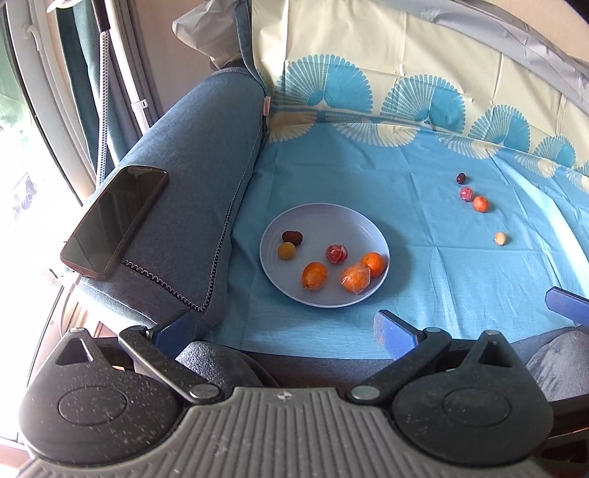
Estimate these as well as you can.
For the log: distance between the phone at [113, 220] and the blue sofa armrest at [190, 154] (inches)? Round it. 6 inches
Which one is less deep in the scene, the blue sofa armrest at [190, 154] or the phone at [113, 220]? The phone
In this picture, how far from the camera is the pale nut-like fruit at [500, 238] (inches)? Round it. 17 inches
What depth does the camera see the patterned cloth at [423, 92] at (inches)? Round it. 24 inches
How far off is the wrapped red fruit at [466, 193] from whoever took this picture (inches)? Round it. 20 inches
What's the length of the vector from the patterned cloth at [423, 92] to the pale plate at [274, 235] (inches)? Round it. 23 inches
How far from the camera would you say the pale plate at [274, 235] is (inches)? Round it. 17 inches
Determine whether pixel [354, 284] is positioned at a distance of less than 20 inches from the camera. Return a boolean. True
